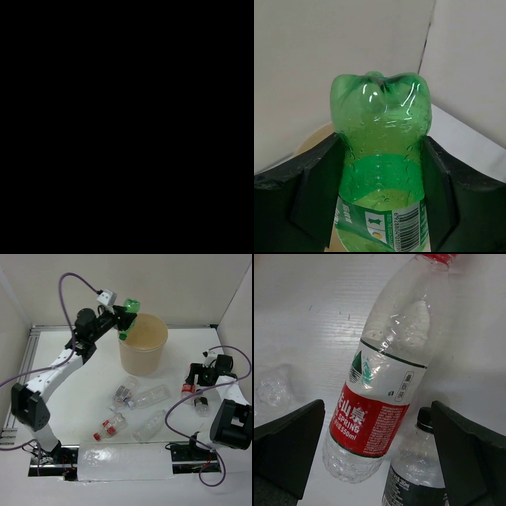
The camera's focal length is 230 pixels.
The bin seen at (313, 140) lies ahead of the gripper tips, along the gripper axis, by 4.4 inches.
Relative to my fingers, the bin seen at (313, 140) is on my left.
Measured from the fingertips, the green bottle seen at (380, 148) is 1.0 inches away.
